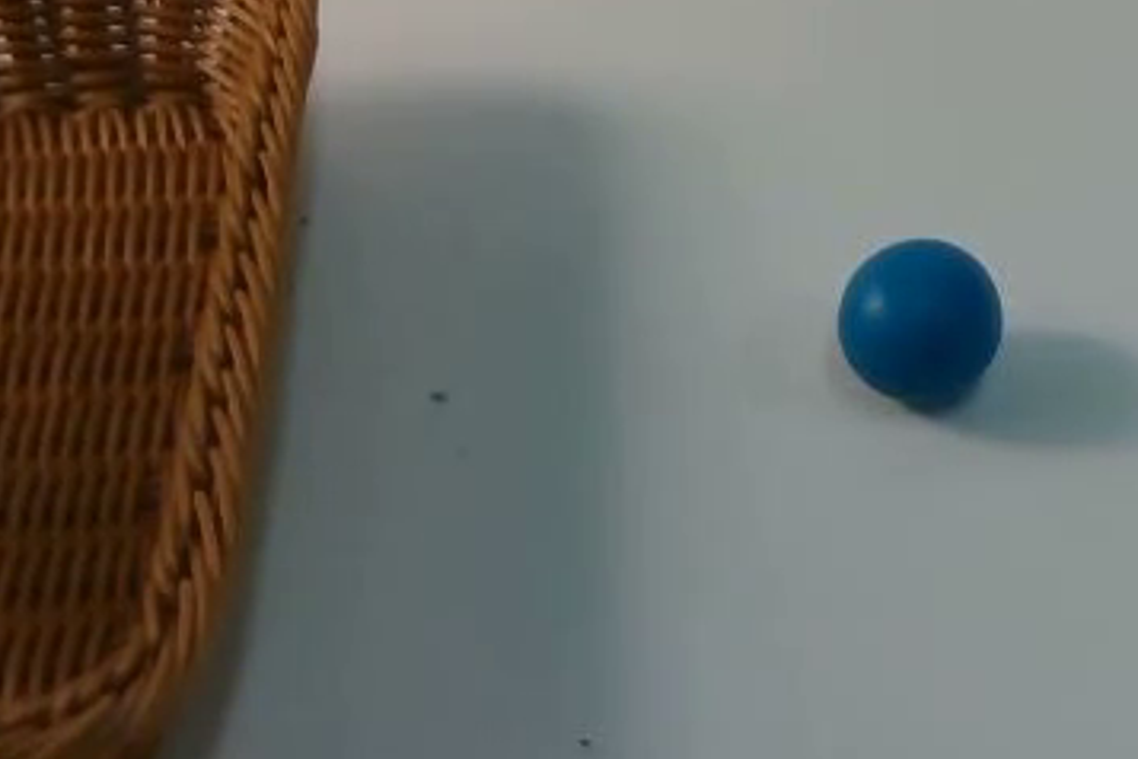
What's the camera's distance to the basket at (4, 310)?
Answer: About 53 centimeters
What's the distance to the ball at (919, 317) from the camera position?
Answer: About 50 centimeters
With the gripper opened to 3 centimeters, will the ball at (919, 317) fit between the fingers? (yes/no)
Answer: No
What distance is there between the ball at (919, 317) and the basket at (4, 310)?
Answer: About 25 centimeters
